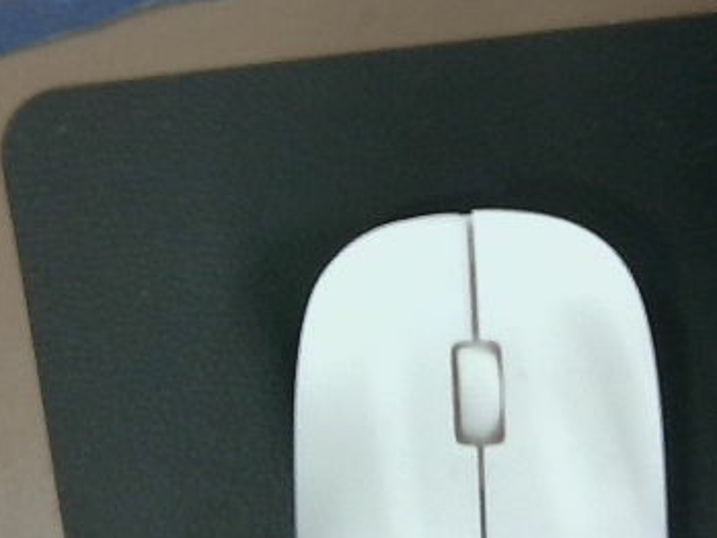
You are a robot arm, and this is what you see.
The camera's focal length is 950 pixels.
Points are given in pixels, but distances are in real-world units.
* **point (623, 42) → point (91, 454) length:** 12 centimetres
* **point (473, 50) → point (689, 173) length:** 4 centimetres
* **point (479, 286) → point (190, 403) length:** 6 centimetres
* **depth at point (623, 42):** 16 centimetres
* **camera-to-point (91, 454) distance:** 18 centimetres
